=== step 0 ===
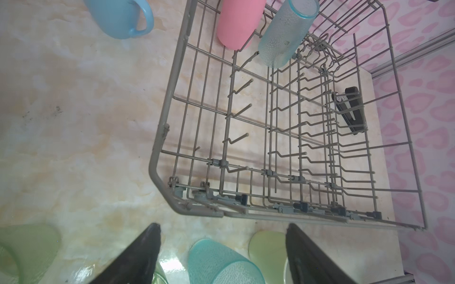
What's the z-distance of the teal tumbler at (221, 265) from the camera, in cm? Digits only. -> 17.6
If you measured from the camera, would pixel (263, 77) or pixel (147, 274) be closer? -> pixel (147, 274)
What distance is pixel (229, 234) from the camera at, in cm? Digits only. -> 29.7
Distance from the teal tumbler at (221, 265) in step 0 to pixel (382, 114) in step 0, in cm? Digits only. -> 89.1
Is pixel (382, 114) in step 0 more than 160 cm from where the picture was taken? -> No
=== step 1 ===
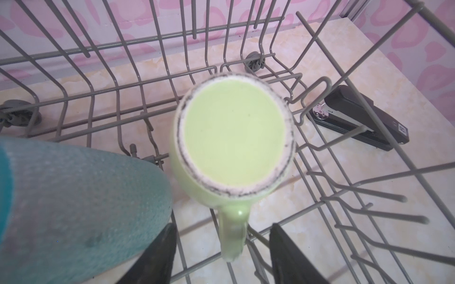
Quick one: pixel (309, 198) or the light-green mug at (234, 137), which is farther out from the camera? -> pixel (309, 198)
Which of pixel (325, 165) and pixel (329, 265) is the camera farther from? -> pixel (325, 165)
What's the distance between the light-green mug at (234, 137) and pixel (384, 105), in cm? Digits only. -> 40.4
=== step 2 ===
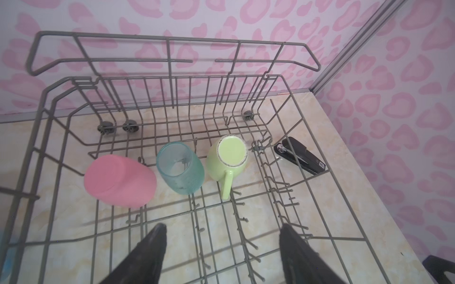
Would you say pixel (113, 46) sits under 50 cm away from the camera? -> Yes
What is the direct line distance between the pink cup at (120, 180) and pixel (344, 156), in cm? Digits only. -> 65.1
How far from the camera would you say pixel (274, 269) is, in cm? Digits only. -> 34.5
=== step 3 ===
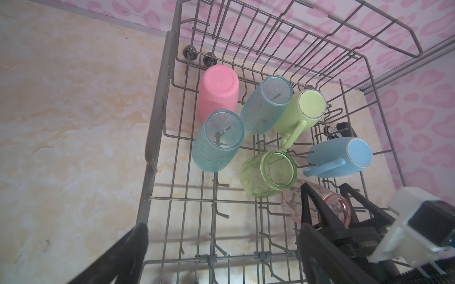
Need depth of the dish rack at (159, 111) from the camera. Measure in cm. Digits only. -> 14.1
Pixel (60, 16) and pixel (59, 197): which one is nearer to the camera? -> pixel (59, 197)
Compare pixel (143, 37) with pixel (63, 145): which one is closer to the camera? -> pixel (63, 145)
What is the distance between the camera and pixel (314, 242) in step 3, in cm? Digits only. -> 7.7
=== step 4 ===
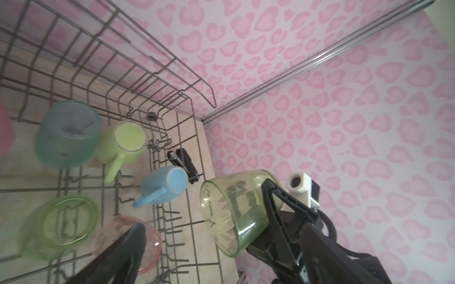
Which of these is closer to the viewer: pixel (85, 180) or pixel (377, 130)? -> pixel (85, 180)
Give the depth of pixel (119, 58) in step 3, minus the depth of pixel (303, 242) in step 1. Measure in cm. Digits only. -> 15.6
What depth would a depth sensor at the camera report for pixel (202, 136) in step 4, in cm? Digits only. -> 82.0
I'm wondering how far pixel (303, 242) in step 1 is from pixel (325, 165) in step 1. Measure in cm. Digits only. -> 11.0
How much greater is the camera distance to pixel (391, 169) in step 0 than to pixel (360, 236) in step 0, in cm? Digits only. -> 17.5
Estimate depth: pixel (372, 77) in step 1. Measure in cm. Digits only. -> 34.0
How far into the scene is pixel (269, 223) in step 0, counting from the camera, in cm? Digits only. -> 33.8
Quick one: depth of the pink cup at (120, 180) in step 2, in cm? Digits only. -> 23.5
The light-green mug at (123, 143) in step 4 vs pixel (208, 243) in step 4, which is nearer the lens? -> light-green mug at (123, 143) in step 4
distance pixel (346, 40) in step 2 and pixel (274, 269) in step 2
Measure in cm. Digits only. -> 67.1
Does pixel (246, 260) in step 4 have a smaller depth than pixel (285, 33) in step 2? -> No
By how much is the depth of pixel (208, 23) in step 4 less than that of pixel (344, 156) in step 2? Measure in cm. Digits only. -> 11.3
